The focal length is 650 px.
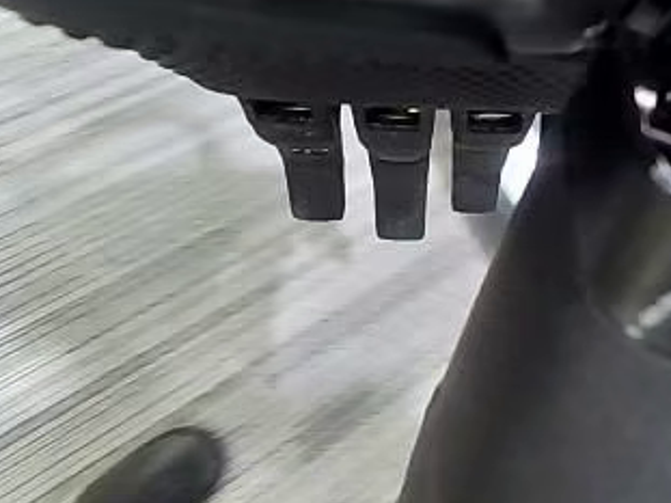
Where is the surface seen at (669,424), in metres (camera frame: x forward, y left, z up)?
(0.071, -0.039, -0.020)

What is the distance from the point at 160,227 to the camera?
62.6 cm

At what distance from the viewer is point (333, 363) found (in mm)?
637

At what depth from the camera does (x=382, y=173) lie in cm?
17.9

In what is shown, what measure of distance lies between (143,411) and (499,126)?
557 millimetres

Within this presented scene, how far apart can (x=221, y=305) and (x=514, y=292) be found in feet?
1.832

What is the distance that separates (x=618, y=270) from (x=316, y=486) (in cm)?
60.3

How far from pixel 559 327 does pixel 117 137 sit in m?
0.598

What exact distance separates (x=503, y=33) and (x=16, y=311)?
2.015 ft

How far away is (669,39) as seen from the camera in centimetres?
6.3

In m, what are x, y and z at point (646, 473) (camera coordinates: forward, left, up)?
(0.075, -0.038, -0.028)

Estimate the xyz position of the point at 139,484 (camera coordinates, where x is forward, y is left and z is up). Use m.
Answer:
(0.573, 0.149, -0.183)

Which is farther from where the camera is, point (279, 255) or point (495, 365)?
point (279, 255)

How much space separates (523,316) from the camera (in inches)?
3.28

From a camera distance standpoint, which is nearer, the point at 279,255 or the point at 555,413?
the point at 555,413

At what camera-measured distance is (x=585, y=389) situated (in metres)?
0.076

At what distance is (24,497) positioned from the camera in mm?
606

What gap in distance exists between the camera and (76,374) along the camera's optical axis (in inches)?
24.16

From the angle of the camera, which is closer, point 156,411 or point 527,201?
point 527,201

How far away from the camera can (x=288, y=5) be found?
65 millimetres
